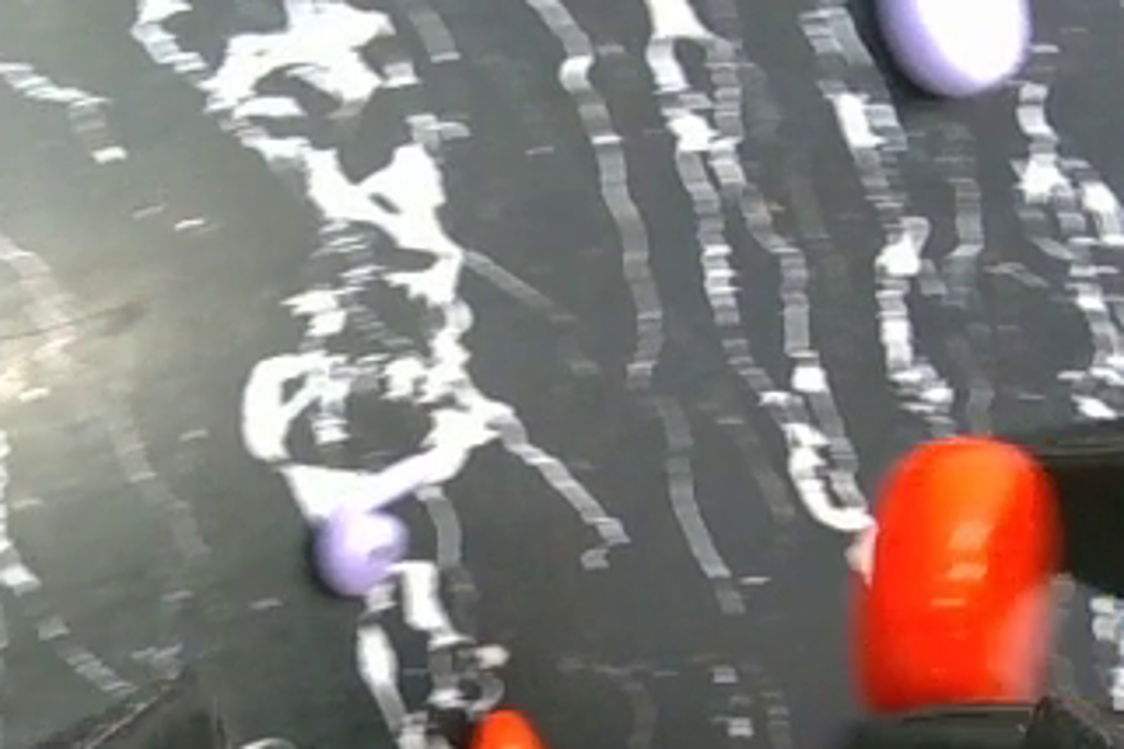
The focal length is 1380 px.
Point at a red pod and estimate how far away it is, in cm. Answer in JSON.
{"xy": [950, 607], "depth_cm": 18.9}
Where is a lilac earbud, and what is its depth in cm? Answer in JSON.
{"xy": [358, 544], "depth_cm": 25.6}
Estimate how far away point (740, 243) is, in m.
0.345
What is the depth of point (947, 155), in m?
0.406
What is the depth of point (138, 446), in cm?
24.1
